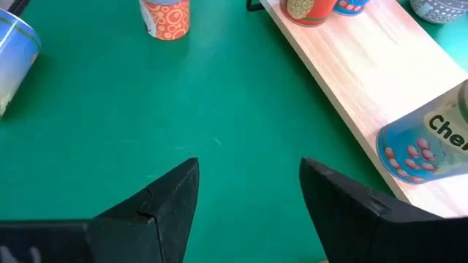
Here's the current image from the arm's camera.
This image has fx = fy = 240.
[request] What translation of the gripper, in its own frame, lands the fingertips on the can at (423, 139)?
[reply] right 14.8 centimetres, then down 2.0 centimetres, then forward 8.5 centimetres
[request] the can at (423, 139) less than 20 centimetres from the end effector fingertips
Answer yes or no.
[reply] yes
